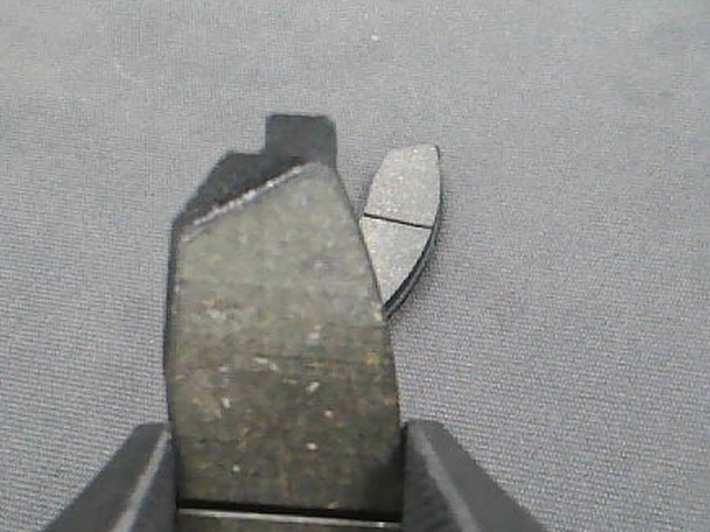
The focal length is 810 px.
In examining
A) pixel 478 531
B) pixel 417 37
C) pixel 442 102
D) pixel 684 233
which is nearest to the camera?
pixel 478 531

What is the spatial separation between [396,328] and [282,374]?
240mm

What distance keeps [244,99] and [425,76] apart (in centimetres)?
9.7

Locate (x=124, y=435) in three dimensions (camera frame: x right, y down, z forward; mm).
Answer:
(-95, 70, 331)

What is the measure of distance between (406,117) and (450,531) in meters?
0.35

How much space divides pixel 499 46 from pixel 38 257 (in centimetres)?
26.4

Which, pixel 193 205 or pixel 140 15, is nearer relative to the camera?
pixel 193 205

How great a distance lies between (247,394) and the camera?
11.6cm

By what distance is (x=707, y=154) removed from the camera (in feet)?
1.33

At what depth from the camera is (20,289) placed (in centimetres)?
37.2

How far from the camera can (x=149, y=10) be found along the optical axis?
480 millimetres

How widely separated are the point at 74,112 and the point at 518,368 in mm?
267

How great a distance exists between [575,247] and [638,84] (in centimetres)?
11.0

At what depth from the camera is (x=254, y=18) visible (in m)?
0.47

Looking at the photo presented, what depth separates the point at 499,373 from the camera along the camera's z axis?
1.125ft

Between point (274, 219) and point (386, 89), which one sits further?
point (386, 89)

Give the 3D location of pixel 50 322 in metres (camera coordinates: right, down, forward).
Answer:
(-0.138, 0.026, 0.362)

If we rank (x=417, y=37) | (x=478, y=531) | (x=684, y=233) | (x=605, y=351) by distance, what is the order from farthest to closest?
1. (x=417, y=37)
2. (x=684, y=233)
3. (x=605, y=351)
4. (x=478, y=531)

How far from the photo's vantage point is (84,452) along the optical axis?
328mm

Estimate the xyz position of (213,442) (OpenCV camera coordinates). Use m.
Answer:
(-0.020, 0.025, 0.115)

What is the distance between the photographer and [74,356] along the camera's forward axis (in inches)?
13.85

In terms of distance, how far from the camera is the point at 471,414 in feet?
1.09

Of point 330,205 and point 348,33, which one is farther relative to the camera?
point 348,33
